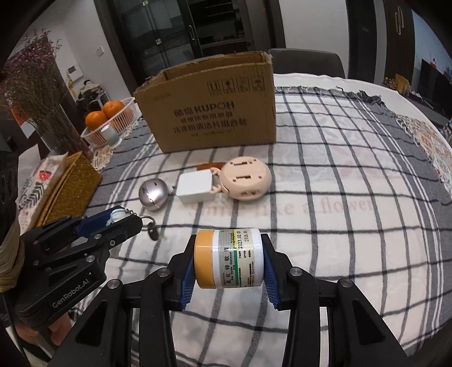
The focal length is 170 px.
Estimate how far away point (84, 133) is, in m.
0.483
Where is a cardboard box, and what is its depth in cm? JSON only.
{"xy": [217, 101], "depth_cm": 23.6}
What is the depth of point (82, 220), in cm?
11.9
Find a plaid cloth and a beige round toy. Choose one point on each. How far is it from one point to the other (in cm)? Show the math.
Plaid cloth: at (356, 201), depth ≈ 20.0 cm
Beige round toy: at (245, 177), depth ≈ 22.0 cm
Gap across the image ≈ 16.5 cm
Depth gap = 22.0 - 20.0 = 2.0 cm
Total distance = √(gap across the image² + depth gap²) = √(16.5² + 2.0²) = 16.6 cm
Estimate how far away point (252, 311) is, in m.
0.154
